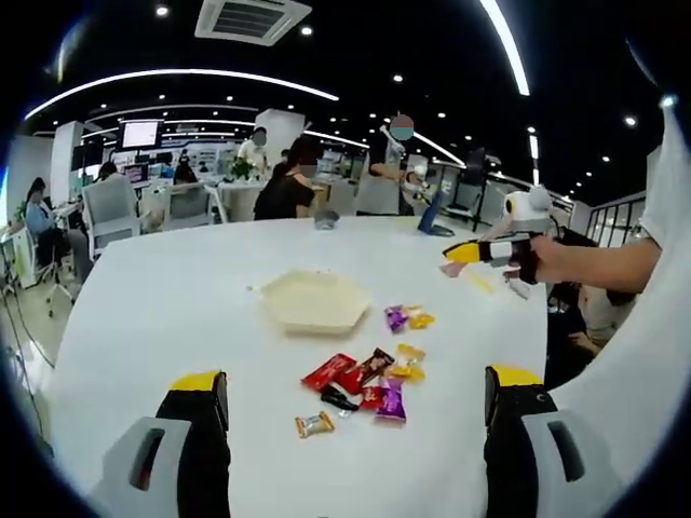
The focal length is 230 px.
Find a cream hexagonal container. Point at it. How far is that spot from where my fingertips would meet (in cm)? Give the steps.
Where the fingertips would meet: pixel (347, 353), depth ≈ 12.4 cm
Cream hexagonal container: pixel (313, 300), depth ≈ 46.8 cm
Forward = object depth − fingertip depth = 46.8 − 12.4 = 34.4 cm
Right of the fingertips ≈ -7.7 cm
Down from the fingertips ≈ 2.3 cm
Total distance = √(forward² + right² + down²) = √(34.4² + (-7.7)² + 2.3²) = 35.3 cm
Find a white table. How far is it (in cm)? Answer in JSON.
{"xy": [162, 302], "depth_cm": 34.8}
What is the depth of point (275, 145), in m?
4.796
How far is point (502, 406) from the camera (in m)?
0.063
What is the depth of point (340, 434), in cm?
21.5
